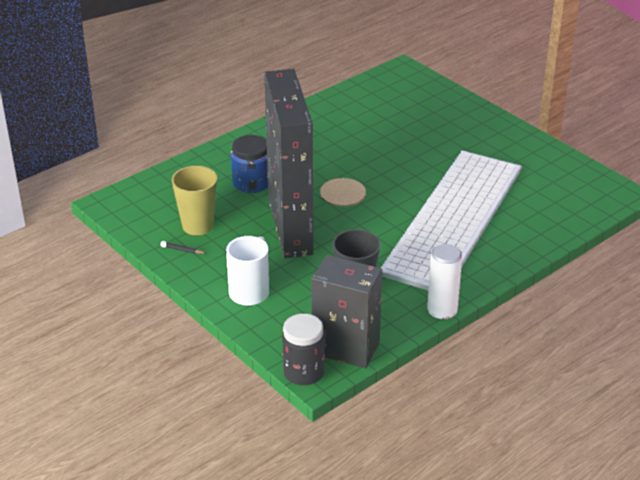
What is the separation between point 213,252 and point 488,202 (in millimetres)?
548

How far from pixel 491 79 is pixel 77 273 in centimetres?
169.6

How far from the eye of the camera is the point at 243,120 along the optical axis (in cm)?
421.2

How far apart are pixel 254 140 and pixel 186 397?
0.963m

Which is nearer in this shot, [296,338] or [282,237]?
[296,338]

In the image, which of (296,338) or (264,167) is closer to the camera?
(296,338)

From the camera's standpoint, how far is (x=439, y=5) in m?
4.861

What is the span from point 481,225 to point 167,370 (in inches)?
46.99

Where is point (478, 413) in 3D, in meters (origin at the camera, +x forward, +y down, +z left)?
(3.140, 0.439, -0.401)

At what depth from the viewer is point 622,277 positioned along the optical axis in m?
3.559

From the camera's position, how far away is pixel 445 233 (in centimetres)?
235.4

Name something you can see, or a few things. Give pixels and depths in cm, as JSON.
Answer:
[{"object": "cup", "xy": [195, 198], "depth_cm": 231.1}]

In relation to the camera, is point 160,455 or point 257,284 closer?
point 257,284

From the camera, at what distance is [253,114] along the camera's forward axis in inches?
166.98

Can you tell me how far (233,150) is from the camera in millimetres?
2443

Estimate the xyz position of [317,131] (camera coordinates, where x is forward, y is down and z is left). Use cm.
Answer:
(266.1, -23.3, 0.5)

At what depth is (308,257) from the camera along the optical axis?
2.325 m

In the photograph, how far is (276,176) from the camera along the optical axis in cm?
228.6
